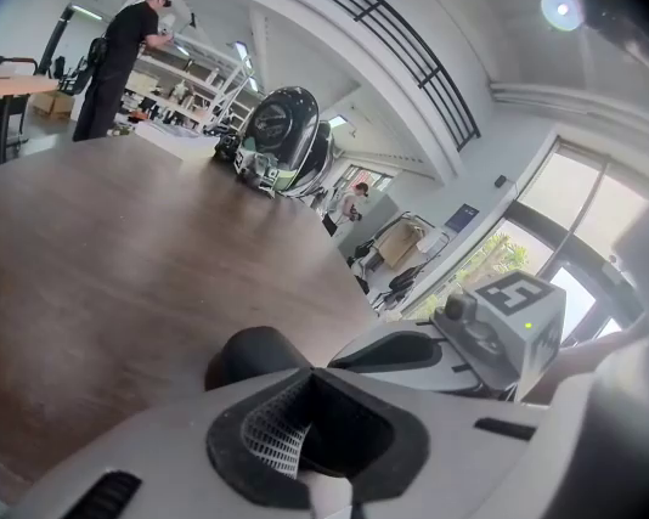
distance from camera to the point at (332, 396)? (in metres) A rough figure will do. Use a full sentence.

The camera is separated from the point at (332, 396) by 0.08 metres.

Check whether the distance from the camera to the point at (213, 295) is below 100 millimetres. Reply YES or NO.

NO

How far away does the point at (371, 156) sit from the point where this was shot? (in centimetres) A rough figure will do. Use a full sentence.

The distance between the lens and the point at (371, 156) is 492 centimetres.

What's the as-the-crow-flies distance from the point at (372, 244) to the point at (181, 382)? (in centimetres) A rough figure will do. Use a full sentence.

A string stretched from the point at (372, 244) to the point at (181, 382) would measure 305 centimetres.

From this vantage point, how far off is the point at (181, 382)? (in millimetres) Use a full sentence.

In this image, the depth of the point at (181, 382) is roughly 94 millimetres.

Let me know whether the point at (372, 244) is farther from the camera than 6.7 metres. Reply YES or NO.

NO

